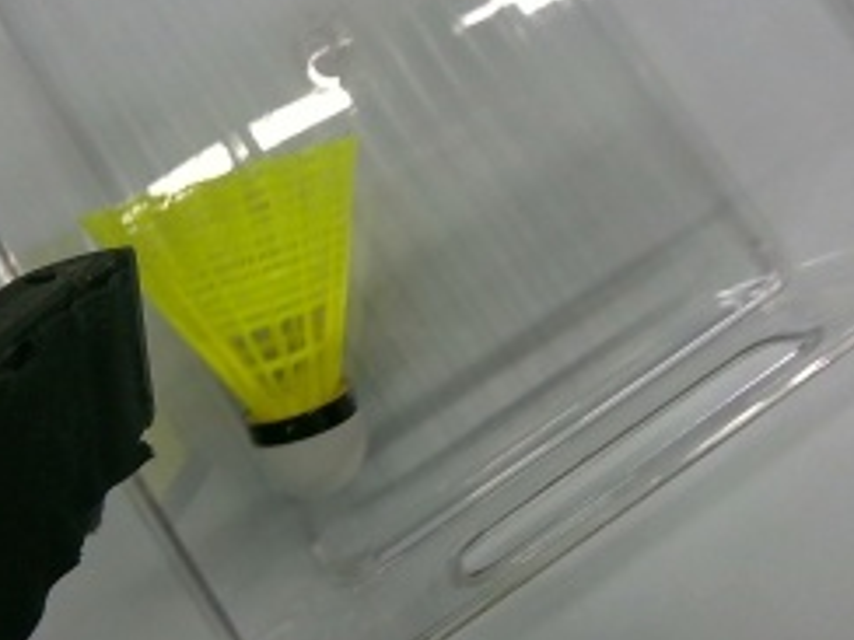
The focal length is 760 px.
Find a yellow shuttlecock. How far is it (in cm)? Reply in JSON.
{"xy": [267, 292], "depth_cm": 18.5}
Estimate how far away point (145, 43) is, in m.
0.215
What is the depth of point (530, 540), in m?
0.200
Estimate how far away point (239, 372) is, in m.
0.181
